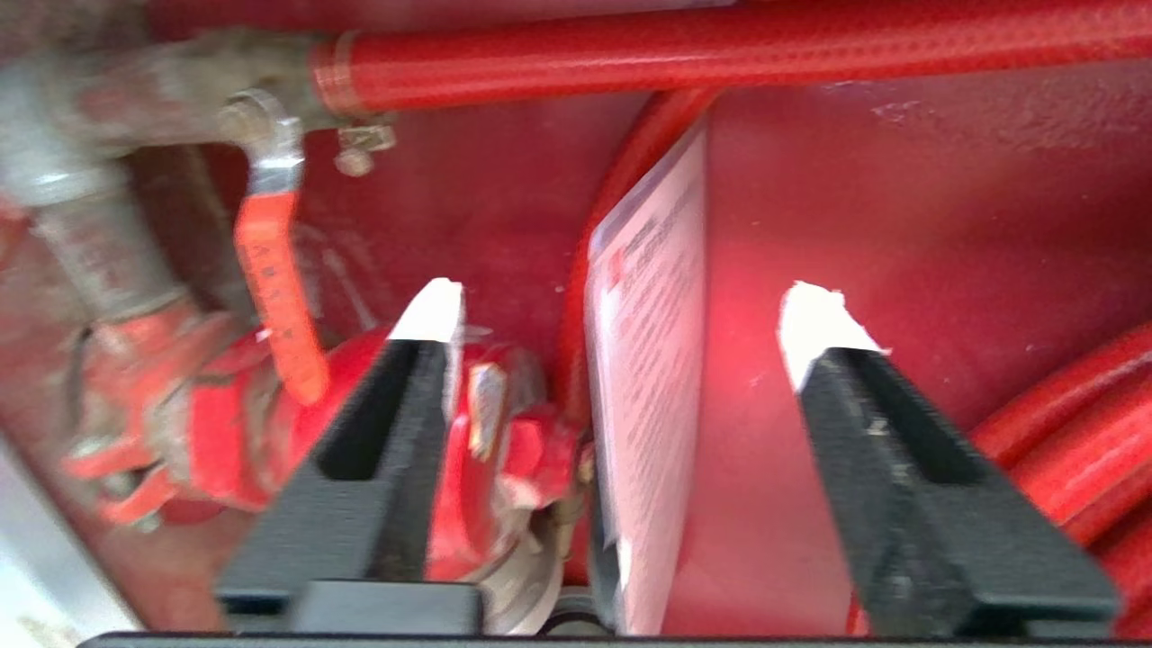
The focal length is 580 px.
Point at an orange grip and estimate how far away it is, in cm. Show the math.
Position in the image: (270, 208)
Opposite edges: (261, 194), (299, 401)
Size in pixels = sqrt((299 - 261)^2 + (401 - 194)^2) = 210 px
Real size: about 7.2 cm
Depth = focal length * real size / size in pixels = 580 * 7.2 / 210 = 19.9 cm
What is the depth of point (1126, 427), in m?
0.169
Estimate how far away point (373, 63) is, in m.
0.178
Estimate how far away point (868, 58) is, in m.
0.157
